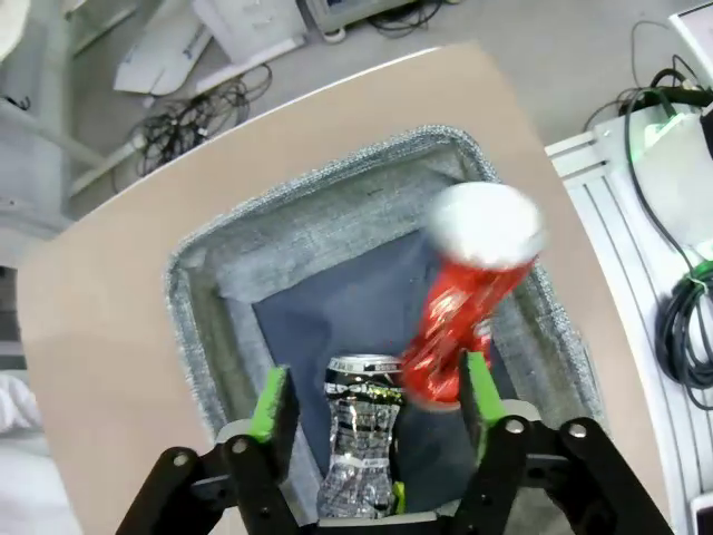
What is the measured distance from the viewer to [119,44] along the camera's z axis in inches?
61.84

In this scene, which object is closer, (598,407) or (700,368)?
(598,407)

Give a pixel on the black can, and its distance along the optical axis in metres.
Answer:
[359, 430], 0.247 metres

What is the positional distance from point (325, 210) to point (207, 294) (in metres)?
0.107

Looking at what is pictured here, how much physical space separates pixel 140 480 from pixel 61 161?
1823 mm

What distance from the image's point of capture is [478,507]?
0.073m

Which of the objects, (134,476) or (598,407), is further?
(134,476)

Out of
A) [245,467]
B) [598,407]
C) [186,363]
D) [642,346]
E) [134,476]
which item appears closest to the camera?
[245,467]

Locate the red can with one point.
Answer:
[459, 324]

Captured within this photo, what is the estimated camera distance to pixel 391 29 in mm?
1324

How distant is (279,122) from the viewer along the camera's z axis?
34.4cm

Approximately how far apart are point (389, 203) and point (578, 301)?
0.165 meters

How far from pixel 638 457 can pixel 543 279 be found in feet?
0.659

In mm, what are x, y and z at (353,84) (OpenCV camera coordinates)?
(-2, -170, 337)

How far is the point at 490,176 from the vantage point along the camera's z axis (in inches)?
8.66

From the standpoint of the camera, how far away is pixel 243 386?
0.285 metres

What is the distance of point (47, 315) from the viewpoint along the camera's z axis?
0.363m

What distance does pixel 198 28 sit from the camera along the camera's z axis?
4.640 feet

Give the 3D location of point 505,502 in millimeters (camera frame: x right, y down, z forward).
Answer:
(32, 50, 74)
